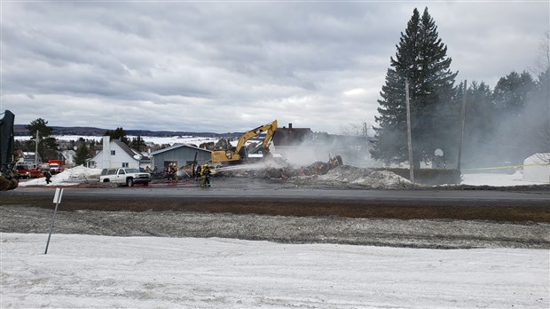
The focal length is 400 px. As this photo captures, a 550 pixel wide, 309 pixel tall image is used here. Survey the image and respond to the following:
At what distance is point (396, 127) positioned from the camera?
42594mm

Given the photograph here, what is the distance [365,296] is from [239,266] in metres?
2.95

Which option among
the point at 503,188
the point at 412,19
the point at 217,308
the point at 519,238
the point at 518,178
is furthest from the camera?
the point at 412,19

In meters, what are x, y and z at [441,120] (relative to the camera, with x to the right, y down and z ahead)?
(16.59, -3.41, 40.06)

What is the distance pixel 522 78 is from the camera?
5547 centimetres

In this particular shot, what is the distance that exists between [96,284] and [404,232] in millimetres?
8398

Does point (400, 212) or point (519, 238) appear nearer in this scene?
point (519, 238)

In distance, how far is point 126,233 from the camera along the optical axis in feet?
42.1

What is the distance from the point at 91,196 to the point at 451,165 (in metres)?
38.6

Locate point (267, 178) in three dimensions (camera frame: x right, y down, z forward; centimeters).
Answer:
(-67, 217, 3566)

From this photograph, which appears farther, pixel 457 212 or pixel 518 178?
pixel 518 178

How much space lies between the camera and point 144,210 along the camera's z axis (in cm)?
1630

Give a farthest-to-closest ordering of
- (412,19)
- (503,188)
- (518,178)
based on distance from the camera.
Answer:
(412,19)
(518,178)
(503,188)

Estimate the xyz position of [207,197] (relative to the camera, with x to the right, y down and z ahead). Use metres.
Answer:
(-3.35, 2.12, 19.80)

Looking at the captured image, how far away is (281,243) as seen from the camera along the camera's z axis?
11.1 m

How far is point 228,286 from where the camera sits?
734cm

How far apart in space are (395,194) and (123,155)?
61823 mm

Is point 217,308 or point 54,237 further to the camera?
point 54,237

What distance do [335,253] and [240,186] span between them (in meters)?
19.0

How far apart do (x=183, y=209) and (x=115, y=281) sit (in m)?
8.80

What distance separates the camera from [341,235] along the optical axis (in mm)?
11656

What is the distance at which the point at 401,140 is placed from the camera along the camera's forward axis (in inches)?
1660

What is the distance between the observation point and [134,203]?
18.0 m
